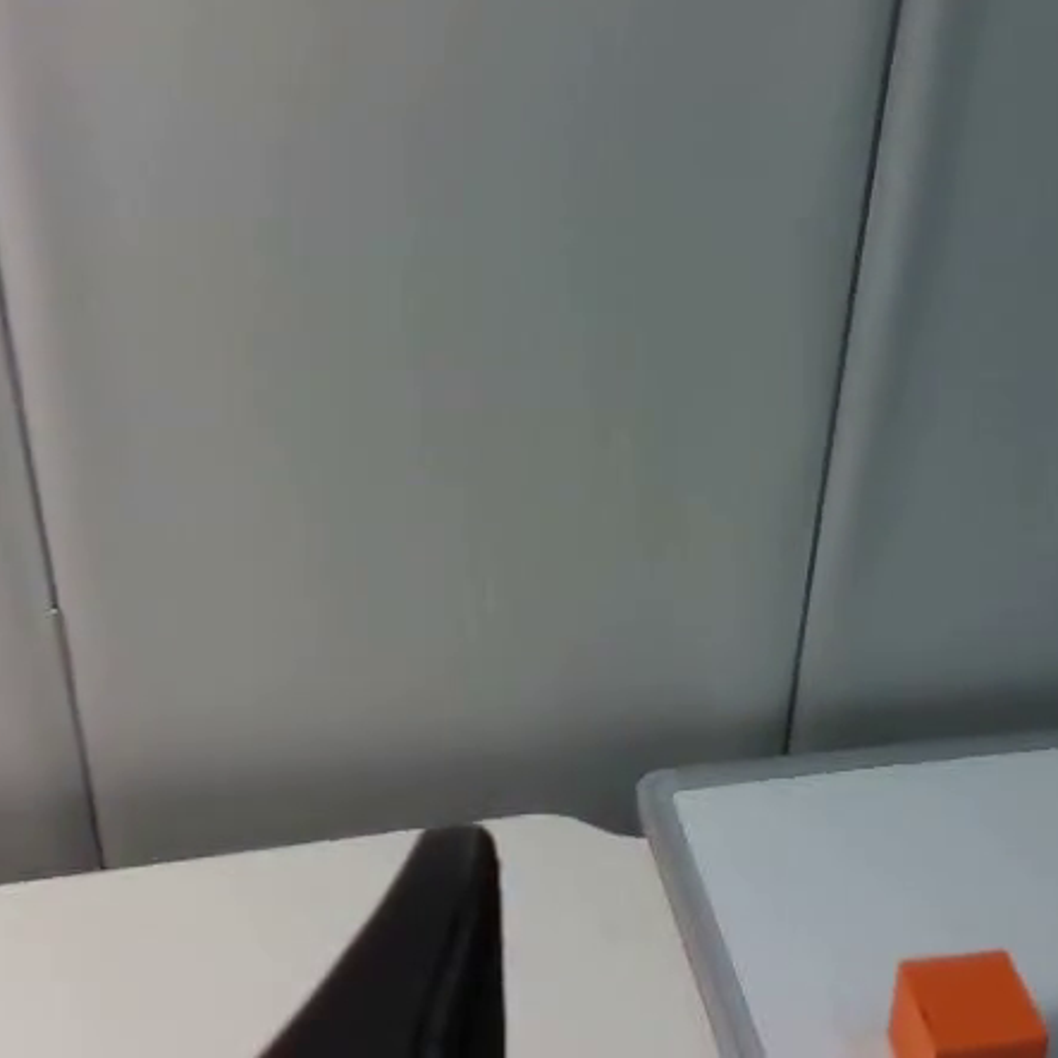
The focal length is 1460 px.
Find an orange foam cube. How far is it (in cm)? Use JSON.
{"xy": [958, 1004], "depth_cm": 63.1}
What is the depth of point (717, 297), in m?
0.708
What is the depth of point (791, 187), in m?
0.684
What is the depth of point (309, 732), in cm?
80.8
